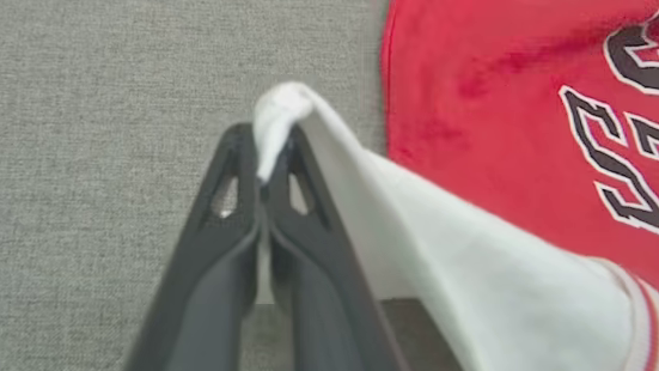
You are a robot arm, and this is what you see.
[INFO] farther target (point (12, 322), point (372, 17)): Point (372, 17)
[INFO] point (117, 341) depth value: 0.18m
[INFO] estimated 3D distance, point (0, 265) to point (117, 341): 0.05m
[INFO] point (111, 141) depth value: 0.21m
